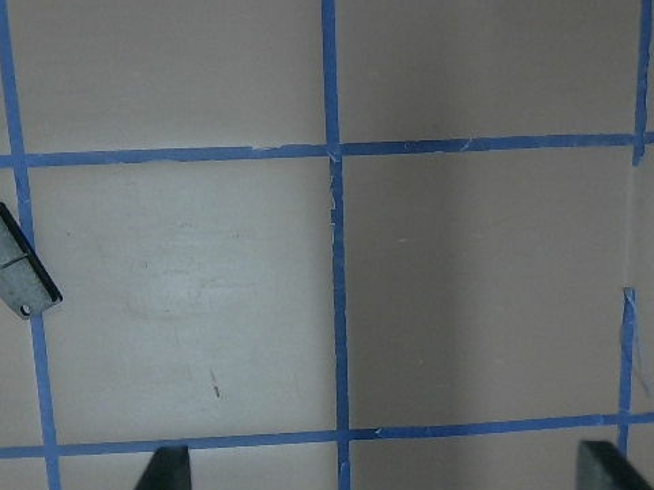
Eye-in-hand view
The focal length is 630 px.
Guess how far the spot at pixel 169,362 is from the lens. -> From the viewpoint of this photo, the spot at pixel 169,362 is 51.6 cm away.
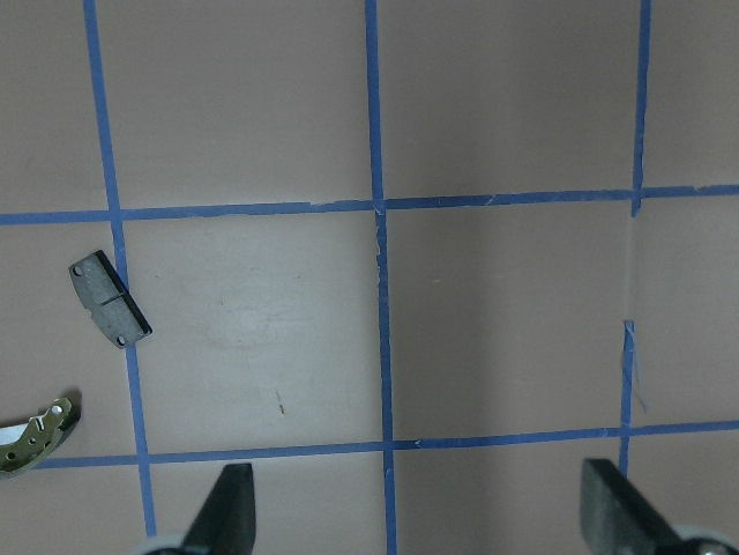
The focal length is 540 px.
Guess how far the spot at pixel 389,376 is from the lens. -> From the viewpoint of this photo, the spot at pixel 389,376 is 52.3 cm away.
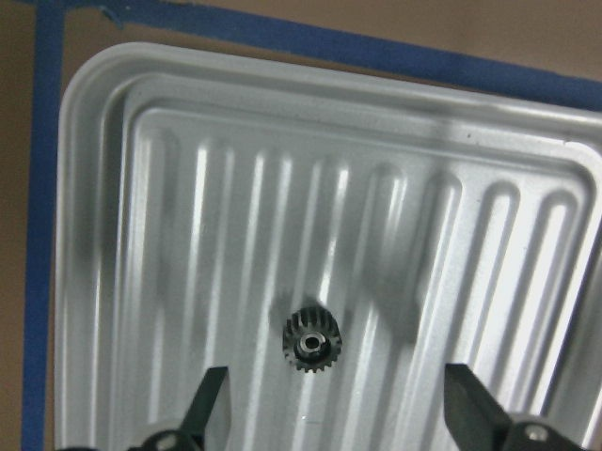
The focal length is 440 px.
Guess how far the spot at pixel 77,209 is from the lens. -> From the viewpoint of this photo, the spot at pixel 77,209 is 15.4 cm away.
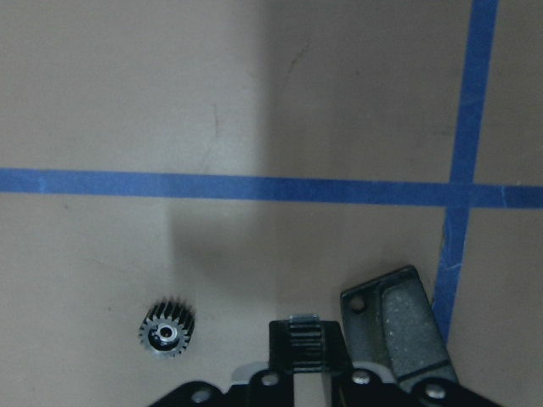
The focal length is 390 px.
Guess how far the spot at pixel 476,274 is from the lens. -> From the viewpoint of this photo, the spot at pixel 476,274 is 17.3 cm away.
